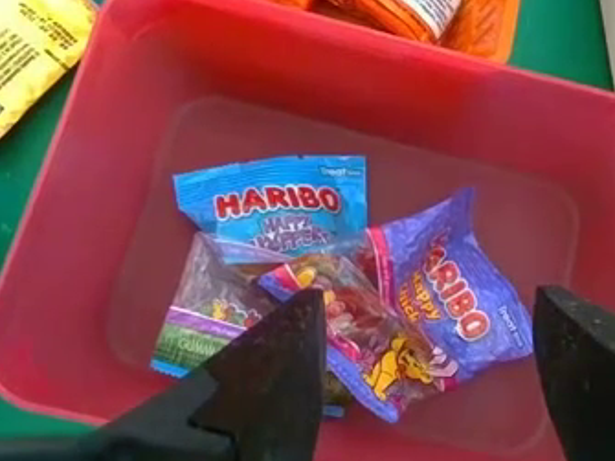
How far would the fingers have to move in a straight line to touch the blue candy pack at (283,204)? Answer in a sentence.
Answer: The Euclidean distance from the gripper fingertips to the blue candy pack at (283,204) is 11.6 cm.
